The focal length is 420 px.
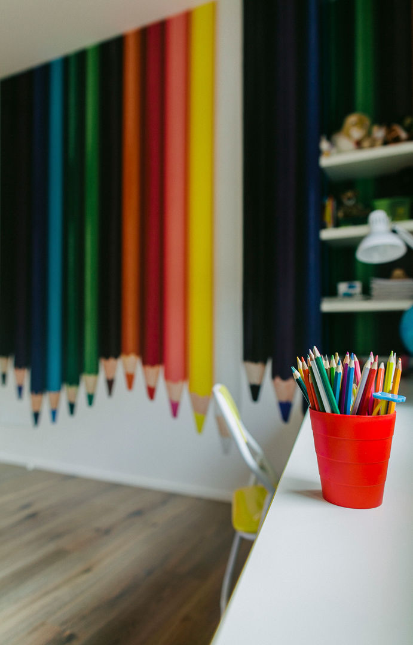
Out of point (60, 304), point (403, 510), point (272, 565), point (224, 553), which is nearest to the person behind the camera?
point (272, 565)

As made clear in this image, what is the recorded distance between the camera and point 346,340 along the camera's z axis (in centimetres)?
210

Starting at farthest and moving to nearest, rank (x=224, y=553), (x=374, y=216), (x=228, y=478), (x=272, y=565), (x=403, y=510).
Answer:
(x=228, y=478), (x=224, y=553), (x=374, y=216), (x=403, y=510), (x=272, y=565)

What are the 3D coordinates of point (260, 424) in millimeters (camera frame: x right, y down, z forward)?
(292, 556, 2295)

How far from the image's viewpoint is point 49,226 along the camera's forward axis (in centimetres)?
295

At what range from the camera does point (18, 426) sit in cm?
314

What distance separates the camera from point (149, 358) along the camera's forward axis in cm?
260

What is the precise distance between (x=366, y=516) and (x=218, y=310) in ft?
6.10

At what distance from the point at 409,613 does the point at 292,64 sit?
2.40 m

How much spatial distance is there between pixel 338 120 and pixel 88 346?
199cm

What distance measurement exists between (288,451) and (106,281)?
1518 mm

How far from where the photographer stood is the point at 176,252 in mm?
2508

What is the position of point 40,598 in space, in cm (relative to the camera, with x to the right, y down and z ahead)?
(-61, 102, 156)

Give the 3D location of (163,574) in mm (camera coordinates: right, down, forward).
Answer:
(-173, 1017, 1702)

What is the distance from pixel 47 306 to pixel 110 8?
186cm

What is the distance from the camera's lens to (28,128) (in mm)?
3037

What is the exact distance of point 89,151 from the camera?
280 centimetres

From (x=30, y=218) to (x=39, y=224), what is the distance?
0.11 meters

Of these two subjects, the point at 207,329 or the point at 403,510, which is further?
the point at 207,329

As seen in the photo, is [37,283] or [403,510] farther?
[37,283]

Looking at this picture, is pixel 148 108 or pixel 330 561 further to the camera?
pixel 148 108

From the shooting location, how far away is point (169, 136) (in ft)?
8.30

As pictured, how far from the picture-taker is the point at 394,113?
2.00 meters
